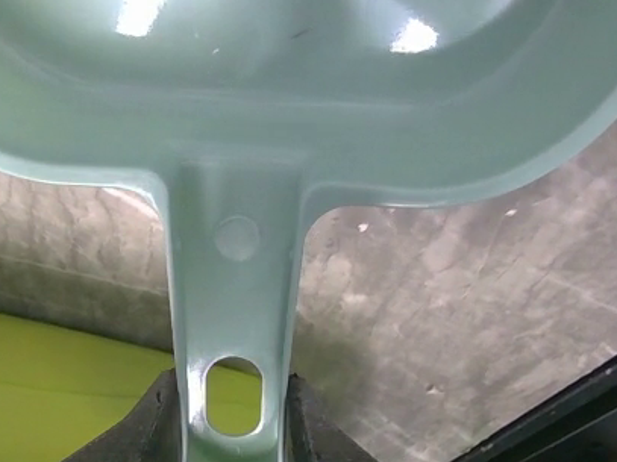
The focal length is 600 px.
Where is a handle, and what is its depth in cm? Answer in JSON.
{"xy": [229, 209], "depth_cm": 10.8}
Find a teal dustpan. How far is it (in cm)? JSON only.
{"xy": [259, 88], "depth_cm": 12.6}
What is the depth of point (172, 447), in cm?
10.7
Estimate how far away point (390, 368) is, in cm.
24.7
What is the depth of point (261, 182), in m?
0.105
